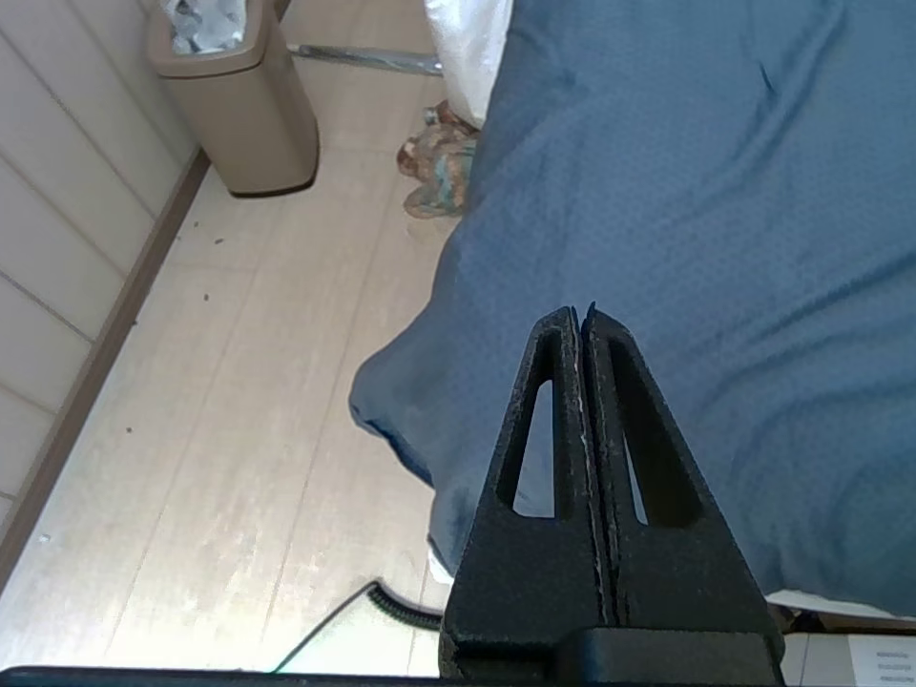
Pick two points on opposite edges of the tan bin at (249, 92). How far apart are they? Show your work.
Actual size: about 22.0 cm
Edge pixels: (185, 116), (297, 75)
Apparent size = sqrt((297 - 185)^2 + (116 - 75)^2) = 119 px
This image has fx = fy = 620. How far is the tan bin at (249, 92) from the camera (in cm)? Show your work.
Distance = focal length * actual size / apparent size = 620 * 22.0 / 119 = 114.6 cm
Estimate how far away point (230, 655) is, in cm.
97.9
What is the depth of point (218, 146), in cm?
122.6
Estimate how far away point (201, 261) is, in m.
1.298
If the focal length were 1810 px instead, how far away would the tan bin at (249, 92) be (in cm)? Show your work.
Distance = focal length * actual size / apparent size = 1810 * 22.0 / 119 = 334.6 cm
